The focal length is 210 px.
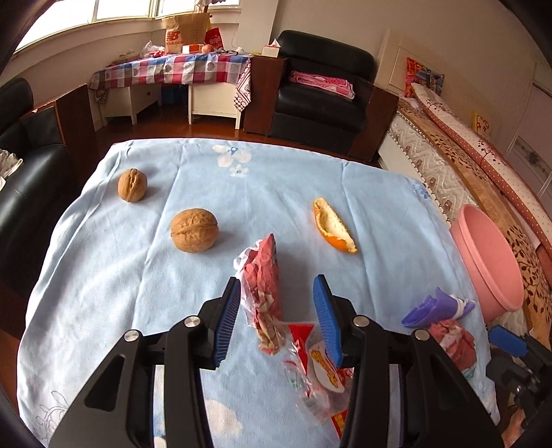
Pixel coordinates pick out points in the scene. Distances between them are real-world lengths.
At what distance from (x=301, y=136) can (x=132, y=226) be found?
1.271m

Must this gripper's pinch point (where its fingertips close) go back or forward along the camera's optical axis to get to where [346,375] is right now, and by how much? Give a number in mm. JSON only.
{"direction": "back", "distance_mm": 28}

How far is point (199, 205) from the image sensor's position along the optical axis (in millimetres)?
201

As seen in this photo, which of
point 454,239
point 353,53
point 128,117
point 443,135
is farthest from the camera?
point 128,117

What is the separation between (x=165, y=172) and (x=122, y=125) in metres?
1.682

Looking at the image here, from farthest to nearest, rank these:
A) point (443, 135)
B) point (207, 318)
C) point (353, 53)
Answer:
point (353, 53) → point (443, 135) → point (207, 318)

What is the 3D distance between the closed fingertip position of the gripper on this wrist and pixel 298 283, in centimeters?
4.4

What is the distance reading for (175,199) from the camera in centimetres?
20.1

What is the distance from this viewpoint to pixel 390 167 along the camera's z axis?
1135 mm

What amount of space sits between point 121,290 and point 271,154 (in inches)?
8.89

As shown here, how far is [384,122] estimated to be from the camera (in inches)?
43.37

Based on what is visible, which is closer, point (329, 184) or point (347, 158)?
point (329, 184)

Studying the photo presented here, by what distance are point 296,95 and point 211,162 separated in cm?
110.4

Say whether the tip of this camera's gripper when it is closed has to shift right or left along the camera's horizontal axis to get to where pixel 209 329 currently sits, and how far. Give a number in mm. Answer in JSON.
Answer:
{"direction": "left", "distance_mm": 26}

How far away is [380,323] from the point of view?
0.156 metres

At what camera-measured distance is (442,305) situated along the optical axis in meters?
0.134

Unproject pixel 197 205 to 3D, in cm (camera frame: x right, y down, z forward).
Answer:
(-7.9, -2.2, 20.0)

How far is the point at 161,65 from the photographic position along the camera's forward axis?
900 millimetres

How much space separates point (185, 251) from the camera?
0.157 metres

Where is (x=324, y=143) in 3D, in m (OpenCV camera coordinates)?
(0.309, -0.544, 1.276)

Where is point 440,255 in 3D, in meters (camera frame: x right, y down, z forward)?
(0.214, 0.037, 0.217)

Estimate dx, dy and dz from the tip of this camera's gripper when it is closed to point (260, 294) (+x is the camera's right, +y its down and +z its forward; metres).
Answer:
(-0.010, 0.007, 0.000)

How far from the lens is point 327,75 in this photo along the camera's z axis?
1259mm

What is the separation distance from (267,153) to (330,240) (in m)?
0.141

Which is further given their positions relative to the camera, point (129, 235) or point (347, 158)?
point (347, 158)

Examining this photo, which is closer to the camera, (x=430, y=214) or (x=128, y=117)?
(x=430, y=214)

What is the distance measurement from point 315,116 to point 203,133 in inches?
28.65
